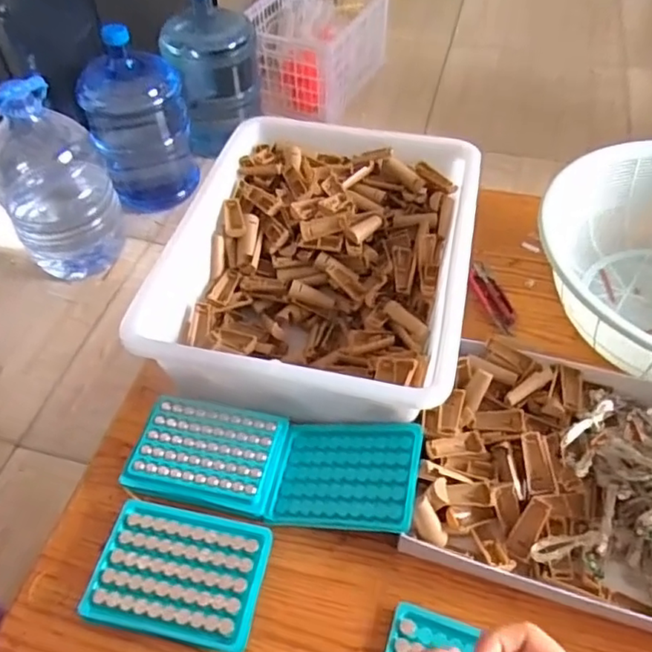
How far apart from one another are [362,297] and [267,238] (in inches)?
5.00

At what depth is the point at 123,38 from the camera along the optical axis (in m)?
1.337

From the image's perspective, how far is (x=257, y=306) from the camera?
25.52 inches

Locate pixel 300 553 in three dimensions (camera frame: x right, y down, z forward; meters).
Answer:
(-0.022, 0.193, 0.504)

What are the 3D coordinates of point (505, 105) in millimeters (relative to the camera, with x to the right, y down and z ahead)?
(587, -721, 1944)

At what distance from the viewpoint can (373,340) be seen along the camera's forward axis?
602 mm

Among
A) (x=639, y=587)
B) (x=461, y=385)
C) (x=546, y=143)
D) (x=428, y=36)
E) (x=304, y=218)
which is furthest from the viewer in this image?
(x=428, y=36)

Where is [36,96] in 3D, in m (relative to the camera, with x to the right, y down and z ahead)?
(-0.588, -0.467, 1.208)

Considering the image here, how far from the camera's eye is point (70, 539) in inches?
20.15

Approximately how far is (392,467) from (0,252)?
4.483ft

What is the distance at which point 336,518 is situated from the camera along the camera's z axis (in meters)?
0.495

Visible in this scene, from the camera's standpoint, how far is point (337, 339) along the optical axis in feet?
2.025

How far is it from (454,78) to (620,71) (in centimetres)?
55.2

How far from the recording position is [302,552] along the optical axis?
504mm

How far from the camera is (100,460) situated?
1.859 feet

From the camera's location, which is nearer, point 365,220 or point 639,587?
point 639,587

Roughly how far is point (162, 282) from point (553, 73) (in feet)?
6.249

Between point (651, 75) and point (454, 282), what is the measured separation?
1.905 meters

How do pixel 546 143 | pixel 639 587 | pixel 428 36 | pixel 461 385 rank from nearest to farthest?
pixel 639 587, pixel 461 385, pixel 546 143, pixel 428 36

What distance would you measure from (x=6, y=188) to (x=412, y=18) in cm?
175.0

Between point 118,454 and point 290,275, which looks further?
point 290,275

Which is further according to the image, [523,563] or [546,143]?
[546,143]

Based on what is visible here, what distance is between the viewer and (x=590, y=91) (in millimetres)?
1938
